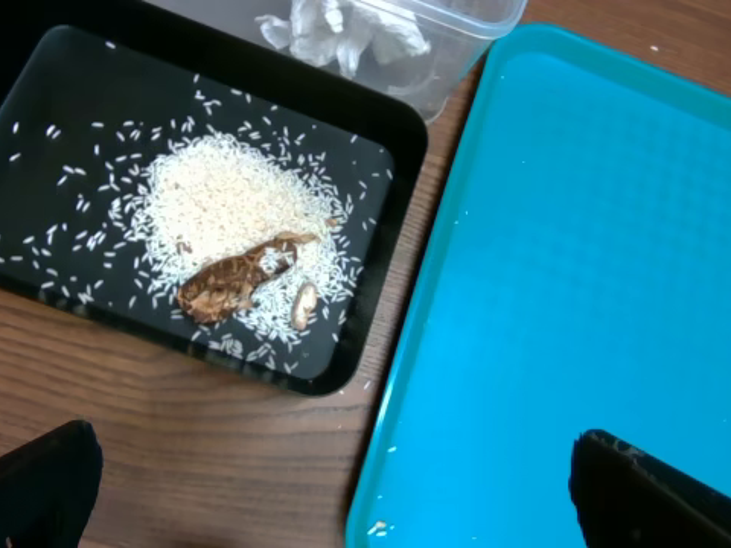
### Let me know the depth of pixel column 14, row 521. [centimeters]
approximately 6.9 centimeters

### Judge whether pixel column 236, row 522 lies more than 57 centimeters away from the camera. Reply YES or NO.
NO

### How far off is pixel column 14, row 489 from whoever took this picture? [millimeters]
approximately 68 millimeters

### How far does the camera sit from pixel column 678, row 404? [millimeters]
approximately 342 millimeters

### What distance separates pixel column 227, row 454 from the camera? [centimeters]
approximately 27.9 centimeters

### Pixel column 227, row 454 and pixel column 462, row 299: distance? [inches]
approximately 6.8 inches

